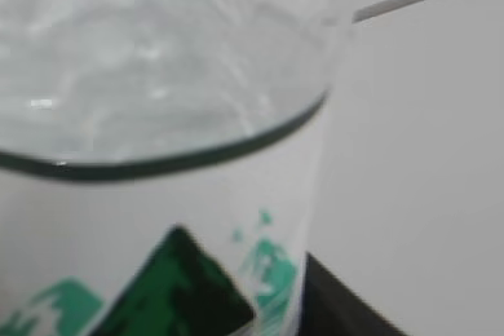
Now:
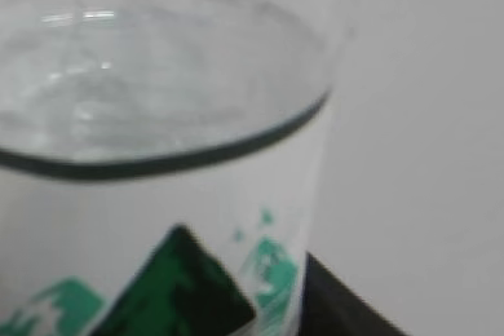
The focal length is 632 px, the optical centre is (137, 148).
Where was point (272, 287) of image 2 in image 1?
on the gripper
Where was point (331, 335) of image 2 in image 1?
on the gripper
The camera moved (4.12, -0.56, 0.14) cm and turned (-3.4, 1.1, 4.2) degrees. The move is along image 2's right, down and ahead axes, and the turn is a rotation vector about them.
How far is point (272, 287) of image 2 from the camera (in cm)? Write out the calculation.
Match in image 1: it moves with the camera, so can't triangulate
Depth ≈ 10.7 cm
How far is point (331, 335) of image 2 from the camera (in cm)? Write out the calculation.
Match in image 1: it moves with the camera, so can't triangulate
Depth ≈ 8.5 cm
